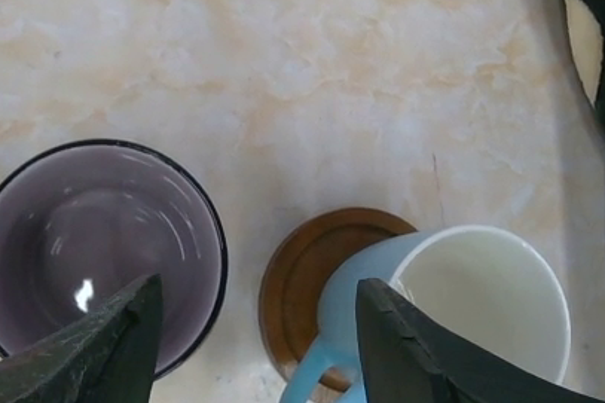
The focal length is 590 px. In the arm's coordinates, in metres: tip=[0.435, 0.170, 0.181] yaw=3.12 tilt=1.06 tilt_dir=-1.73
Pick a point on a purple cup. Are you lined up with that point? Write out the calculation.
Purple cup: at (97, 253)
Spot straight below the gripper: (219, 297)
Gap right in the picture ≈ -0.048 m
Gap up in the picture ≈ 0.023 m
Picture right, in the arm's axes = (cos(yaw), sin(yaw)) = (cos(3.12), sin(3.12)) = (-1.000, 0.022)
Picture up, in the arm's axes = (-sin(yaw), cos(yaw)) = (-0.022, -1.000)
Move = gap right × picture right + gap up × picture up = -0.048 × (-1.000, 0.022) + 0.023 × (-0.022, -1.000) = (0.047, -0.024) m
Goal = tip + move = (0.435, 0.170) + (0.047, -0.024) = (0.482, 0.146) m
Length of the move = √(0.047² + (-0.024)²) = 0.053 m
Lined up (within 0.02 m)? 0.053 ≥ 0.02, so no
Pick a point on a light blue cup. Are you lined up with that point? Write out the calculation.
Light blue cup: at (474, 298)
Spot straight below the gripper: (219, 297)
Gap right in the picture ≈ 0.124 m
Gap up in the picture ≈ 0.002 m
Picture right, in the arm's axes = (cos(yaw), sin(yaw)) = (cos(3.12), sin(3.12)) = (-1.000, 0.022)
Picture up, in the arm's axes = (-sin(yaw), cos(yaw)) = (-0.022, -1.000)
Move = gap right × picture right + gap up × picture up = 0.124 × (-1.000, 0.022) + 0.002 × (-0.022, -1.000) = (-0.124, 0.001) m
Goal = tip + move = (0.435, 0.170) + (-0.124, 0.001) = (0.311, 0.171) m
Length of the move = √((-0.124)² + 0.001²) = 0.124 m
Lined up (within 0.02 m)? 0.124 ≥ 0.02, so no
